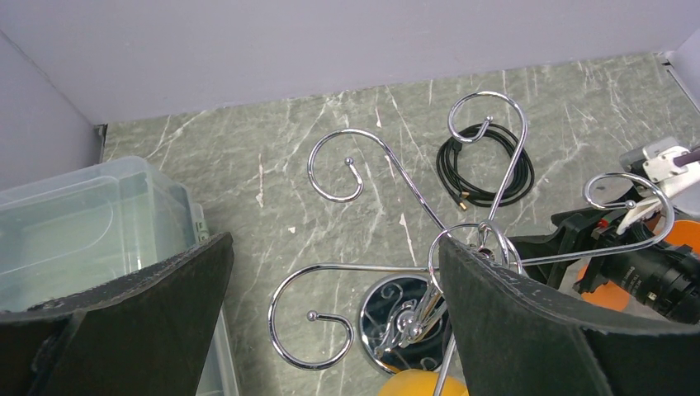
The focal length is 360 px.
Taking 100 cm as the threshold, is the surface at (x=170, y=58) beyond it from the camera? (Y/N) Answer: N
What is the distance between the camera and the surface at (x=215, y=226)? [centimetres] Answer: 57.5
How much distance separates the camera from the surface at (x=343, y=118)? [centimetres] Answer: 66.6
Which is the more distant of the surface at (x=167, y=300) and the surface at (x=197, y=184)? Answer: surface at (x=197, y=184)
